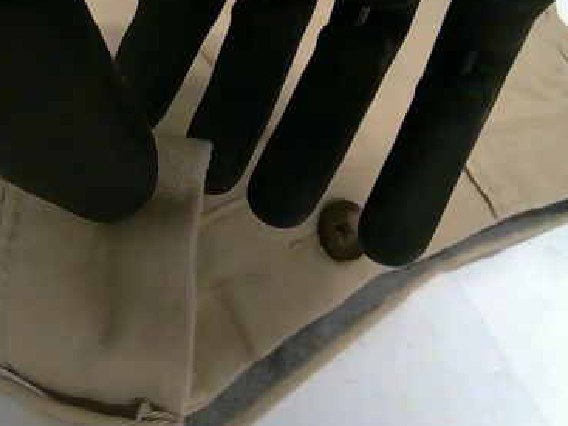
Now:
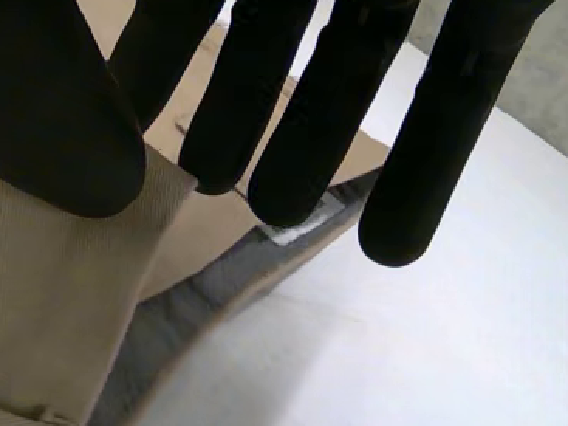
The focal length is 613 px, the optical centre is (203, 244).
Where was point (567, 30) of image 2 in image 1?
out of view
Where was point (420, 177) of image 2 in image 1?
moved
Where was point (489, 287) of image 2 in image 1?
out of view
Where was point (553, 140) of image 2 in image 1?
out of view
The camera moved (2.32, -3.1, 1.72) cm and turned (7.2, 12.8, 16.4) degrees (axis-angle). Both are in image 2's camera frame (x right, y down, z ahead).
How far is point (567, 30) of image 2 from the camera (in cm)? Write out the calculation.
Same point in image 1: out of view, so can't triangulate
Estimated depth ≈ 58.5 cm
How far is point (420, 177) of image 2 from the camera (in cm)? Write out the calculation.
Same point in image 1: it moved, so can't triangulate
Estimated depth ≈ 12.0 cm
